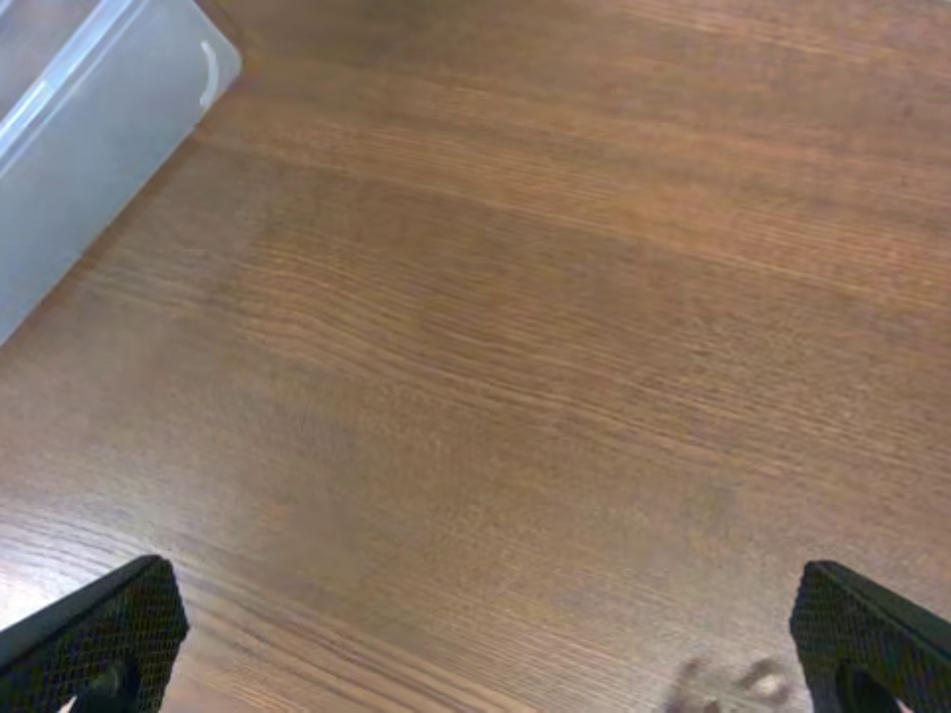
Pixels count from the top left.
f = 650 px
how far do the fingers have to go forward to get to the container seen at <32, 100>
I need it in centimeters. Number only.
23.0
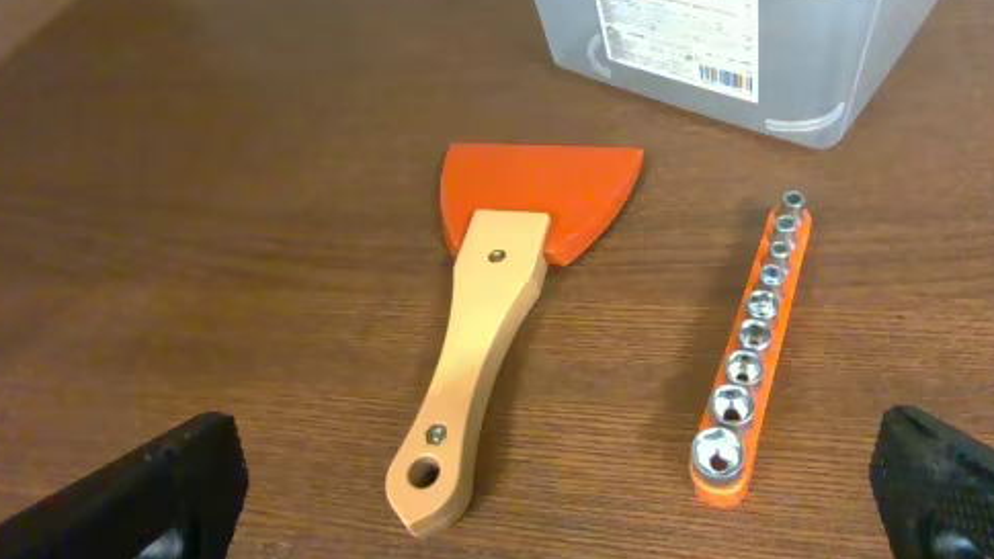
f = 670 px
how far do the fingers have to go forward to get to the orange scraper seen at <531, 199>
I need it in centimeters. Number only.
19.7
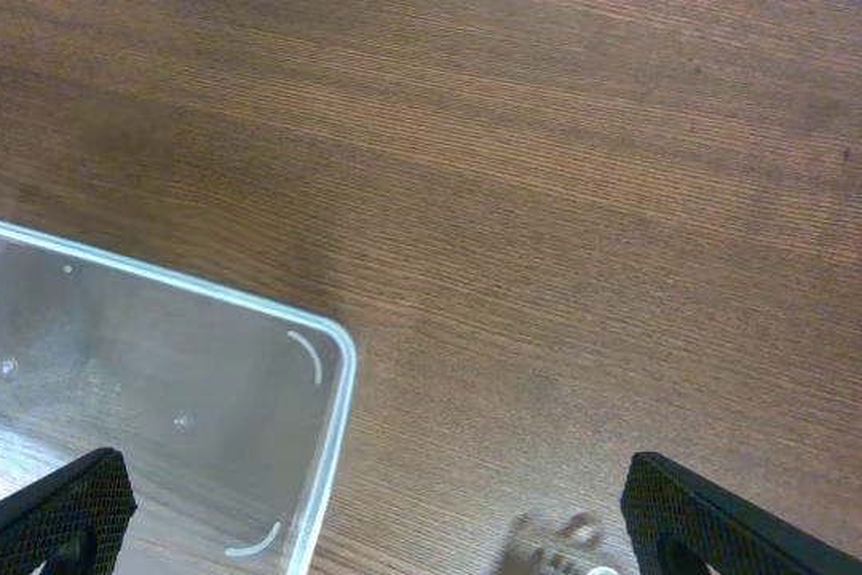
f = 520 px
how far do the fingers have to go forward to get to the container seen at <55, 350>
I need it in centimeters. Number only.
23.2
